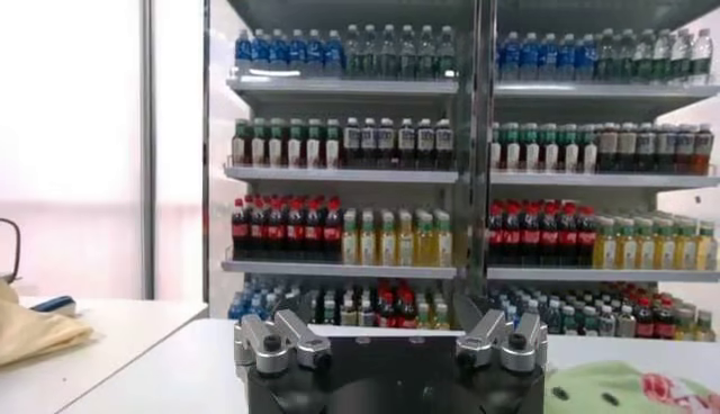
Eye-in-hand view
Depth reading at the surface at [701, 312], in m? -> 1.40 metres
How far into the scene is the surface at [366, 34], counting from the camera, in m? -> 1.46 metres
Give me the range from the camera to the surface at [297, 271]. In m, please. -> 1.39 metres
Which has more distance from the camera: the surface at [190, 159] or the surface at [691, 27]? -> the surface at [190, 159]
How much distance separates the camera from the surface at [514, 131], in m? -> 1.44 metres
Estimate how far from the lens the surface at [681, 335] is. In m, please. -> 1.39 metres
